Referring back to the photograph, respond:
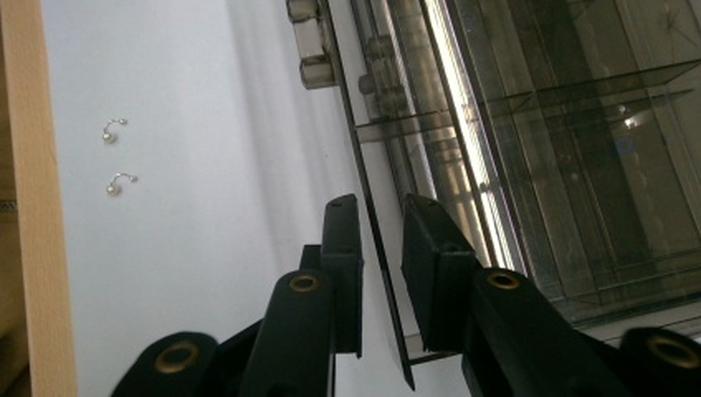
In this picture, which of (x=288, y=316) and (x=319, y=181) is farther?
(x=319, y=181)

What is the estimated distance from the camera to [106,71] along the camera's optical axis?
21.2 cm

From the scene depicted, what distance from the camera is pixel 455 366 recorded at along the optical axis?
195 millimetres

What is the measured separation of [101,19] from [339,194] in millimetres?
180

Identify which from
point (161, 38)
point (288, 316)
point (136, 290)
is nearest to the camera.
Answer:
point (288, 316)

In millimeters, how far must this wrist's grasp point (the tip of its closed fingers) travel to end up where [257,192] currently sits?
112

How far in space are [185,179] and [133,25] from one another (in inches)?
4.02

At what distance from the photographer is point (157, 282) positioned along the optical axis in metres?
0.197

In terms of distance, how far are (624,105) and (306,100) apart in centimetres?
18.6

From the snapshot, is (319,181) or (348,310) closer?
(348,310)

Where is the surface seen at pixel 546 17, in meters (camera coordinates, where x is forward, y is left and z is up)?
(0.212, -0.117, 0.107)

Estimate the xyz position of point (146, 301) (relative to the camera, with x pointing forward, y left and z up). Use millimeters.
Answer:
(195, 111, -57)

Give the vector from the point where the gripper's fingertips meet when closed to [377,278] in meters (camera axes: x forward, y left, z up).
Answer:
(0.088, -0.007, -0.038)

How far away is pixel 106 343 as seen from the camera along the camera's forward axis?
7.52 inches

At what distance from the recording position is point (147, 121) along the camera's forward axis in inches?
8.22

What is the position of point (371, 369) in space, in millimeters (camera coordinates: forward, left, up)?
(195, -12, -93)

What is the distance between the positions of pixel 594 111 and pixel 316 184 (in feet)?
0.551

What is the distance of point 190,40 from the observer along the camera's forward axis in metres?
0.216

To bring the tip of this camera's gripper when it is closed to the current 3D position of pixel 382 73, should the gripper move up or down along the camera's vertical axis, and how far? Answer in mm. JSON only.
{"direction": "up", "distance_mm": 65}

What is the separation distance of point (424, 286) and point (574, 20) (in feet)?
0.706

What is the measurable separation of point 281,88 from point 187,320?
0.464 feet

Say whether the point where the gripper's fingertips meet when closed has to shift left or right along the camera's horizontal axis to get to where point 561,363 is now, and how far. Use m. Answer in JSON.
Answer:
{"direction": "right", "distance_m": 0.021}

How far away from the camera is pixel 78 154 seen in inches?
8.05

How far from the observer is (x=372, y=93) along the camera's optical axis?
19.1 centimetres

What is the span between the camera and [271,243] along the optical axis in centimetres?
20.2

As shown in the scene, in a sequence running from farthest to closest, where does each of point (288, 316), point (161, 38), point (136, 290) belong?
point (161, 38) → point (136, 290) → point (288, 316)
